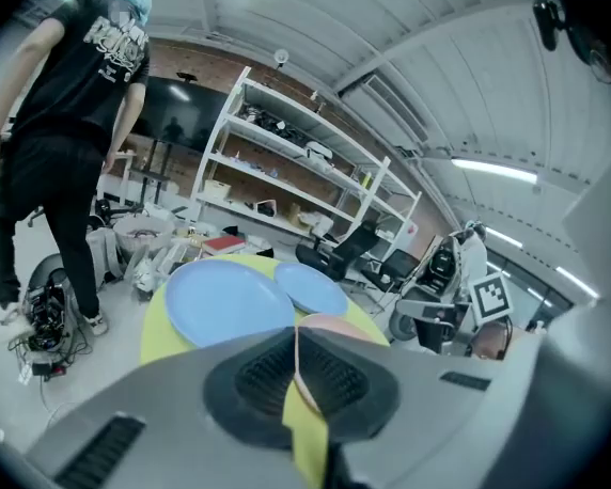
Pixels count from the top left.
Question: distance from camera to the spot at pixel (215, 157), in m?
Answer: 1.340 metres

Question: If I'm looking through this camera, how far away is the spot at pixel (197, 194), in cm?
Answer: 140.2 centimetres

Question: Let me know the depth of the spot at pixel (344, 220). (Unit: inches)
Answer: 109.4 inches

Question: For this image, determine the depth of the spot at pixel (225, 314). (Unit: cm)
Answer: 26.8 centimetres

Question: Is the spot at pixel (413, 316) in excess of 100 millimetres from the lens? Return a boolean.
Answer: True

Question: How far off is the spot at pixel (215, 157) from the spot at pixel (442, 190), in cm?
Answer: 473.1 centimetres

